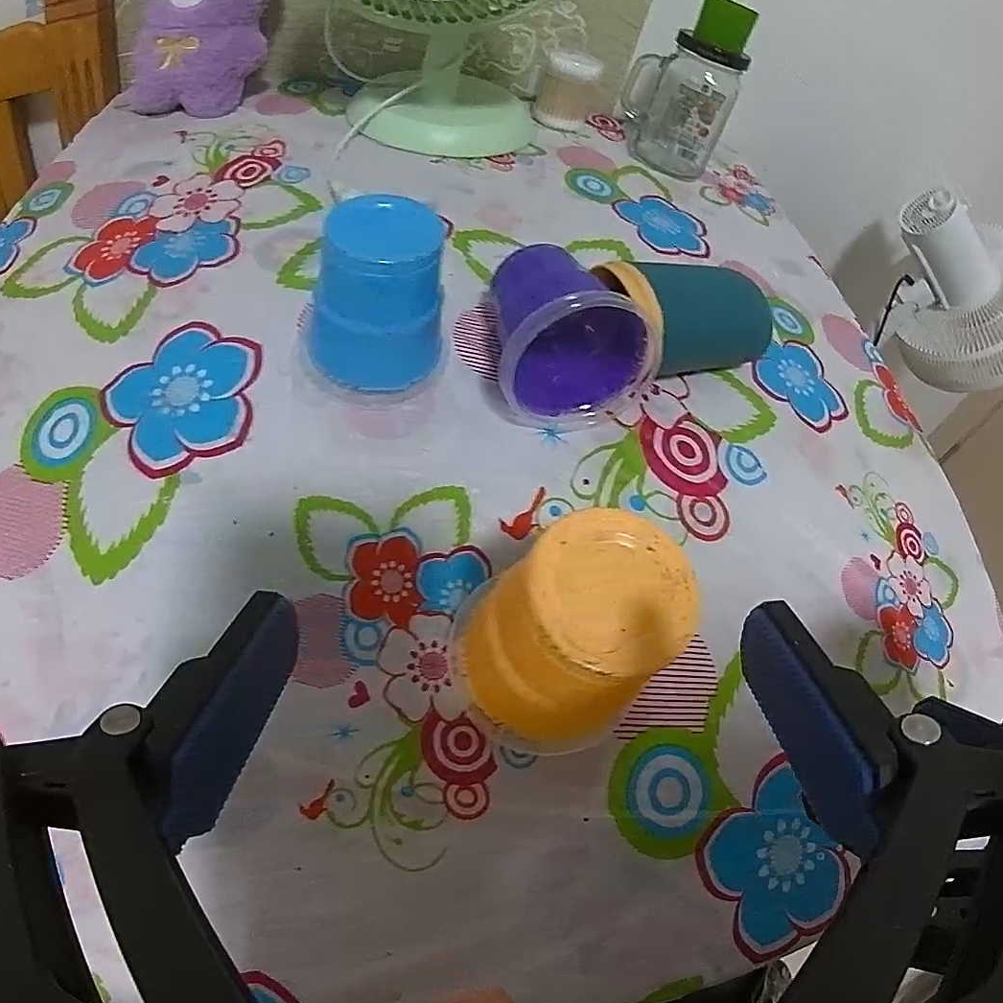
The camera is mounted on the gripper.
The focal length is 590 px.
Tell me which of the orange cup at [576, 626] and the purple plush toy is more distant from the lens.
the purple plush toy
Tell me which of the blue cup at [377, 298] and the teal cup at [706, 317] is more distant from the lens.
the teal cup
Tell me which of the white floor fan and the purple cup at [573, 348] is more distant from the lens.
the white floor fan
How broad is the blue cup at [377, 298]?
5.8 cm
